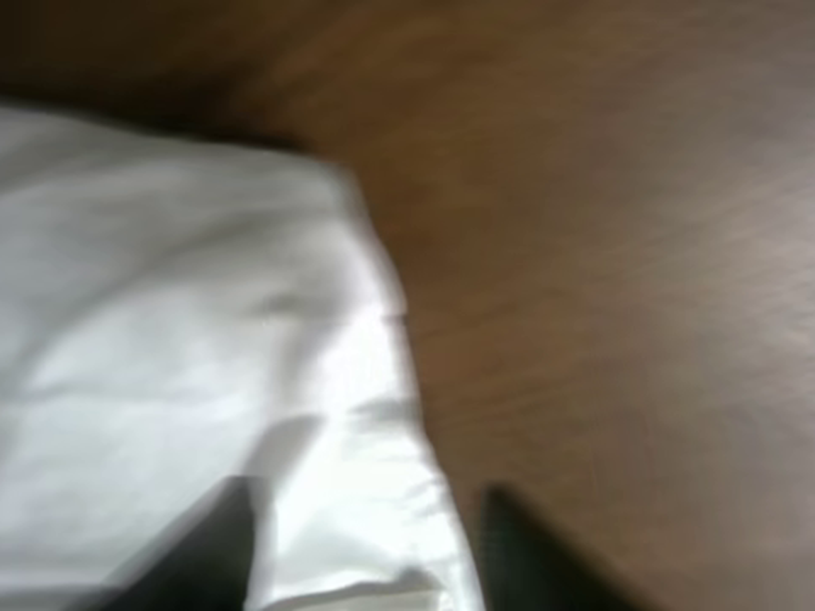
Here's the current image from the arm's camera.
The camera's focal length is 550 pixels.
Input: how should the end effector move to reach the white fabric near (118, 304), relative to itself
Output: left: 7.5 centimetres / up: 0.2 centimetres / forward: 7.8 centimetres
